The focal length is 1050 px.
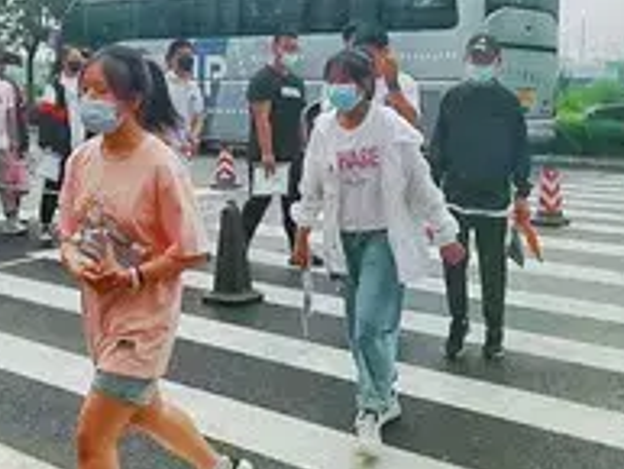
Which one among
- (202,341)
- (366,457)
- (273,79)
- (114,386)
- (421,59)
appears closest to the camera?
(114,386)

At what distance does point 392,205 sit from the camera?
4.74 meters

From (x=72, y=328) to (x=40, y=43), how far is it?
3166 centimetres

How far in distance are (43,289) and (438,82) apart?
416 inches

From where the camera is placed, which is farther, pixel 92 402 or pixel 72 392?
pixel 72 392

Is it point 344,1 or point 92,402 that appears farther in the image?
point 344,1

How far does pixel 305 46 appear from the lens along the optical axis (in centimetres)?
1927

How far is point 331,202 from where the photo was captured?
16.0ft

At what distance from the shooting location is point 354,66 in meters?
4.73

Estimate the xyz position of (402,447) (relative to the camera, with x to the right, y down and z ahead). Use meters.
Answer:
(0.41, 0.97, 4.80)

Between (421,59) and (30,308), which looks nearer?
(30,308)

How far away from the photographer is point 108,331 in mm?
3356

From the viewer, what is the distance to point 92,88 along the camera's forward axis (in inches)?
131

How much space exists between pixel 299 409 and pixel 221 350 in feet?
3.91

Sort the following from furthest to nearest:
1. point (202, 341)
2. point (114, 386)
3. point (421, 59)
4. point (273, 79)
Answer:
point (421, 59)
point (273, 79)
point (202, 341)
point (114, 386)

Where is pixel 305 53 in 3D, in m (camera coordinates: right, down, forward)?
(-0.12, -3.35, 19.21)

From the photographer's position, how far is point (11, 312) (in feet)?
24.6

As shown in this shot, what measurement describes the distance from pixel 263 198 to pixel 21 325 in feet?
8.42

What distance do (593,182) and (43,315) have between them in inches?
443

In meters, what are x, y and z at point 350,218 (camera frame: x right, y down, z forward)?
(0.18, -0.08, 4.79)

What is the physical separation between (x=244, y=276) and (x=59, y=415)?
2.52 meters

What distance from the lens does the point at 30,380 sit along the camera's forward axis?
593 centimetres

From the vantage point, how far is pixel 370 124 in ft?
15.6
